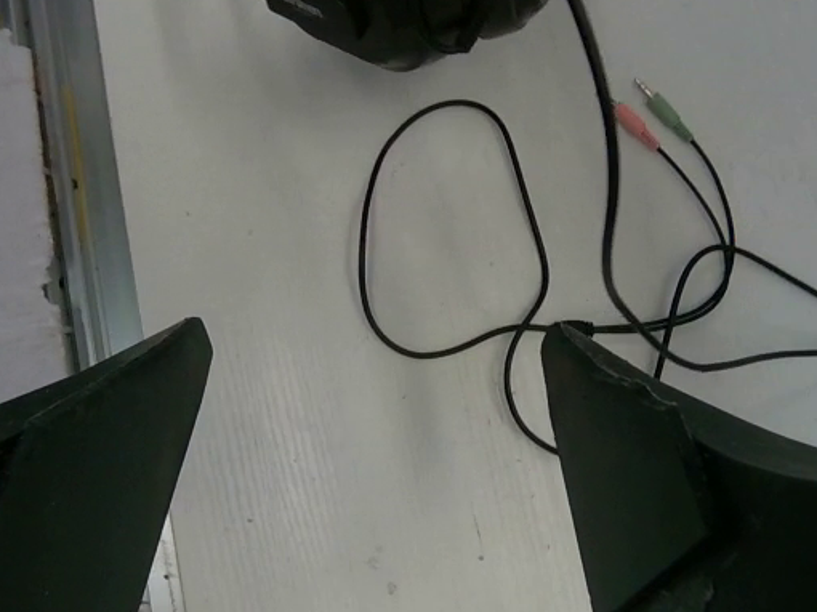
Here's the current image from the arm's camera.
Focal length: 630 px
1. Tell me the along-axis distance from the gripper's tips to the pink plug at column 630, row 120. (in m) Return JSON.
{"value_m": 0.208}
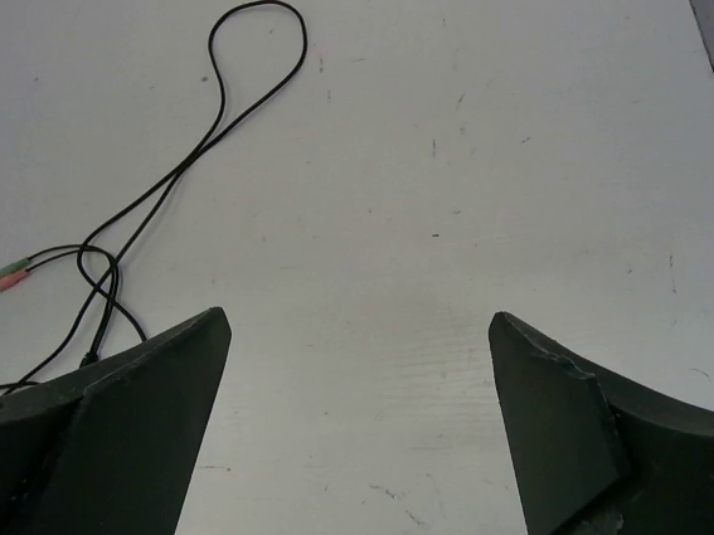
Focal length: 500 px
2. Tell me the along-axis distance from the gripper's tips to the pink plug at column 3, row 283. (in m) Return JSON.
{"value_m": 0.167}
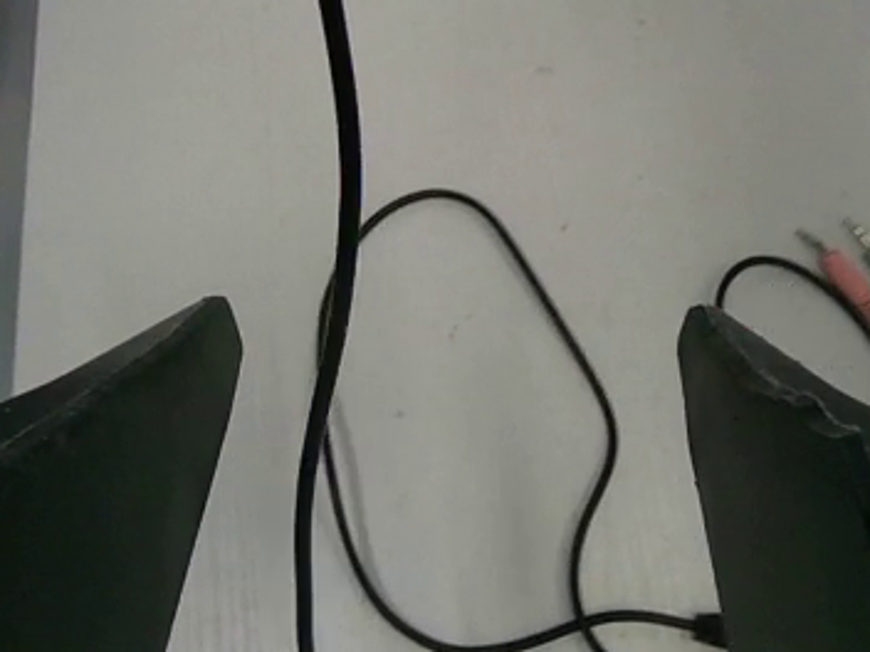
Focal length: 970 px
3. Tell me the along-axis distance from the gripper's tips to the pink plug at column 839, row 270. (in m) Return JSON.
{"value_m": 0.123}
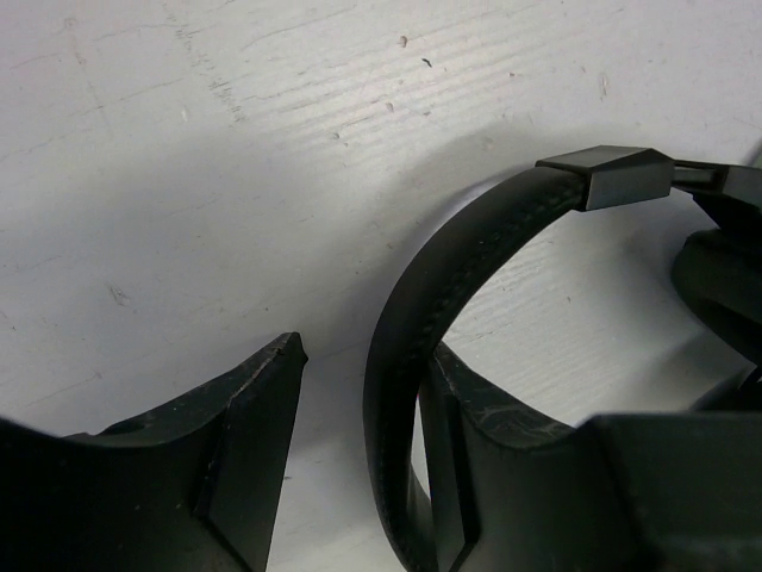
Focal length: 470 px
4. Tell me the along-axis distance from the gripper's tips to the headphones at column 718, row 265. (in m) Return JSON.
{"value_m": 0.021}
